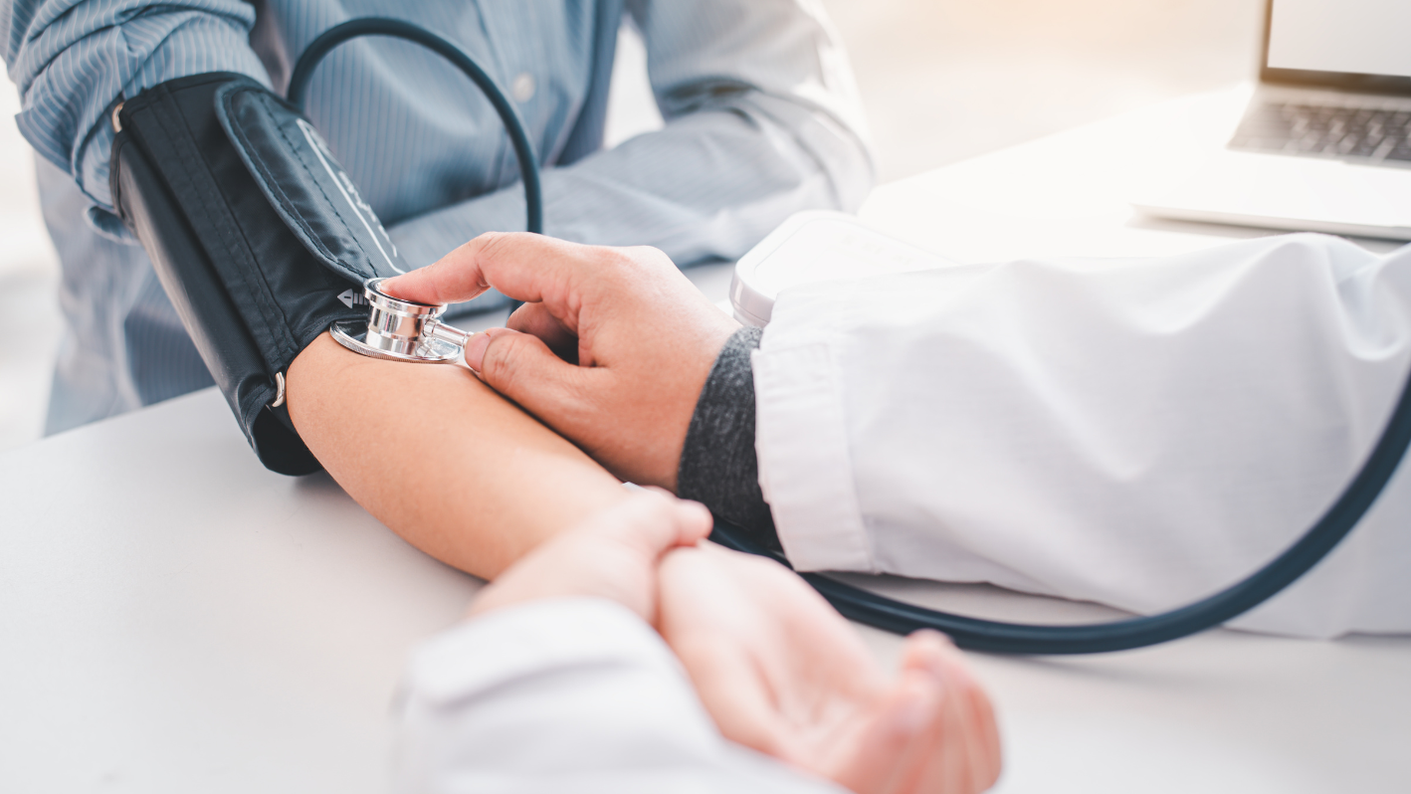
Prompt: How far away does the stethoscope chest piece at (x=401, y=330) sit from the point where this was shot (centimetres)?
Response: Approximately 37.8 cm

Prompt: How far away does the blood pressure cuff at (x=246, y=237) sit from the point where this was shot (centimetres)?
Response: Approximately 39.9 cm

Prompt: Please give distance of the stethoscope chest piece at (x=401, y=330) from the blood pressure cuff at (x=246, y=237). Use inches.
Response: Approximately 3.0 in

